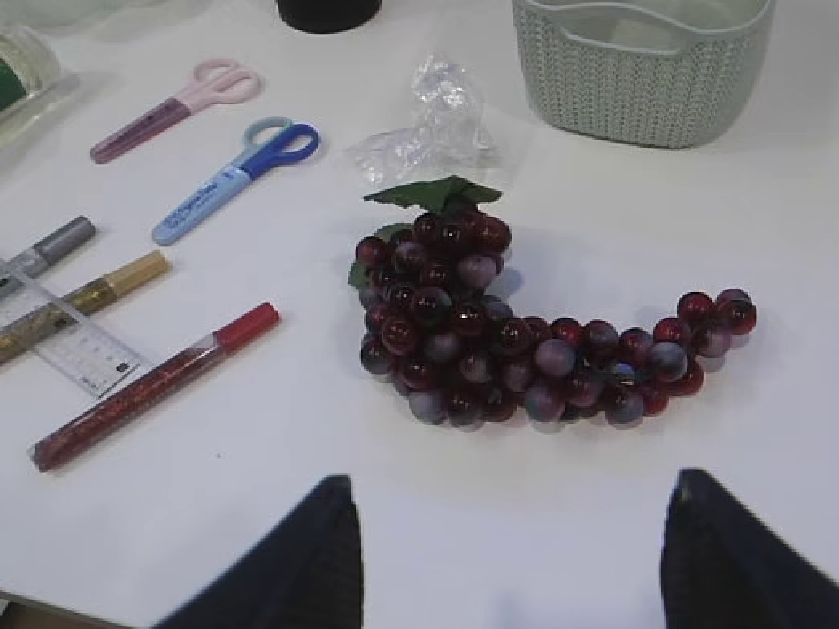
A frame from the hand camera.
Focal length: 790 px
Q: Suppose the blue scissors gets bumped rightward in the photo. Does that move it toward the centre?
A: yes
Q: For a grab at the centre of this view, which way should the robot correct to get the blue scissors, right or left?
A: left
